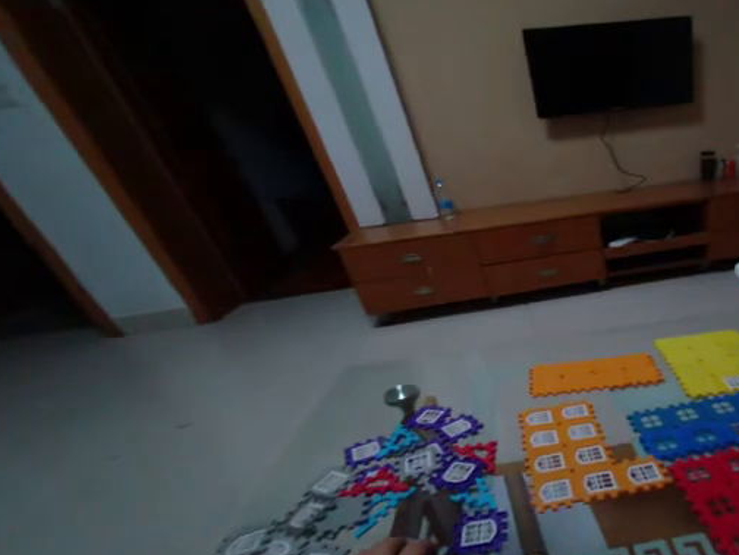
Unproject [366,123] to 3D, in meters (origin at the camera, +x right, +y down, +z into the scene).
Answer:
(-0.002, -0.819, 2.079)

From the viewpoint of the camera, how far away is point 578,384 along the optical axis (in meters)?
0.62

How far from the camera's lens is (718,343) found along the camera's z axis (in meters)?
0.60

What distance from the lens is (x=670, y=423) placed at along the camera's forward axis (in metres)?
0.47

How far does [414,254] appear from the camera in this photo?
189.0cm

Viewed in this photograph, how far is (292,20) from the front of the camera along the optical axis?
1.91m

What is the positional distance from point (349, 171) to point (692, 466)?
6.670 feet

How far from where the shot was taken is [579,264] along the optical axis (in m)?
1.85

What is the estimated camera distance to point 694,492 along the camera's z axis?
368mm

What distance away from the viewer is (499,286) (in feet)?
6.47

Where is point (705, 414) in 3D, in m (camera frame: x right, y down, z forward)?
(0.391, 0.226, 0.463)

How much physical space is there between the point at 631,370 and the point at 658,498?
0.30 metres

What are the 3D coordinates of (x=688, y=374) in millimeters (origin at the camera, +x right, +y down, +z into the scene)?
(430, 184, 550)

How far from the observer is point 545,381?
2.150 feet
